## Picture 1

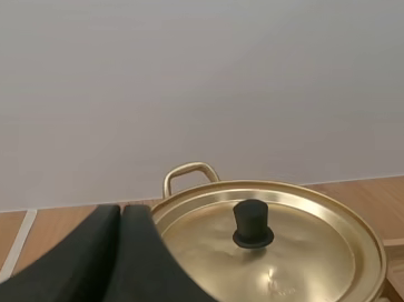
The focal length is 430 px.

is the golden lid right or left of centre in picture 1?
Right.
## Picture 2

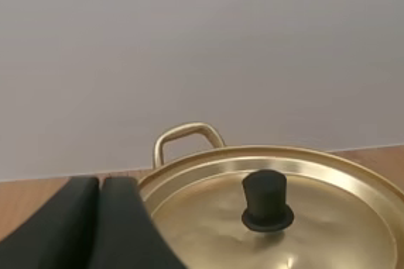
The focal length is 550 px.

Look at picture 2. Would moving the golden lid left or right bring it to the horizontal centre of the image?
Left.
